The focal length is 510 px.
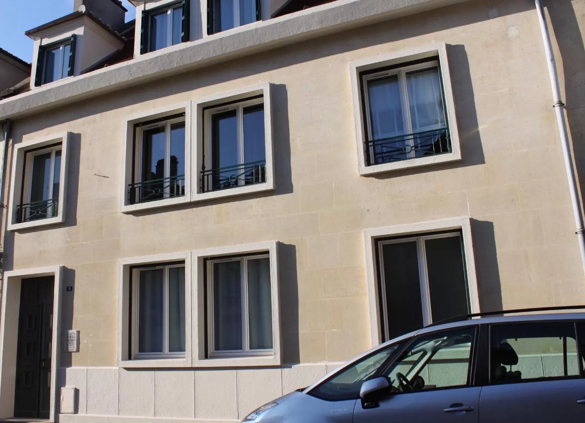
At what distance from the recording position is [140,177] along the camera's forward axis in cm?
1003

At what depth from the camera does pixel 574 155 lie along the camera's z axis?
718cm

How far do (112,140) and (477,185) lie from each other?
6.90m

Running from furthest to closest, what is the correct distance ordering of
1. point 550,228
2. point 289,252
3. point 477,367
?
1. point 289,252
2. point 550,228
3. point 477,367

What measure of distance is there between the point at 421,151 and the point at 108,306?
620 cm

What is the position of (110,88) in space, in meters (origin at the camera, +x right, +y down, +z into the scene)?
(-3.64, -2.47, 10.27)

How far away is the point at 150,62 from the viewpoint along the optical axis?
32.4 feet

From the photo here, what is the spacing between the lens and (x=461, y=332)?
4277 millimetres

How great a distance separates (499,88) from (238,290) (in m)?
5.30

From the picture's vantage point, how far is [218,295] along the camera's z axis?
29.6ft

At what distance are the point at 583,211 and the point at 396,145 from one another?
2.84 metres

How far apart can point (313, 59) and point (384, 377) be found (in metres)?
6.21

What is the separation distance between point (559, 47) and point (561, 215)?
257 centimetres

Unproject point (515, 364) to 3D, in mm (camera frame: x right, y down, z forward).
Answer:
(1749, 1197, 4016)

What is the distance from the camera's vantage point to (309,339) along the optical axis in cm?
793

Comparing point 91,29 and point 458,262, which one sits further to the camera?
point 91,29

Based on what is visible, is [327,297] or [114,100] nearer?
[327,297]

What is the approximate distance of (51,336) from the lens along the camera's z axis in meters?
10.2

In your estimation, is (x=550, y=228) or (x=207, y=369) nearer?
(x=550, y=228)

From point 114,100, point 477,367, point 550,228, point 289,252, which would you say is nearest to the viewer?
point 477,367

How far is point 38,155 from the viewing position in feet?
37.3

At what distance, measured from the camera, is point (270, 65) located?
917cm

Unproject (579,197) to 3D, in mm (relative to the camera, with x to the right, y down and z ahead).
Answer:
(3852, -187, 6875)
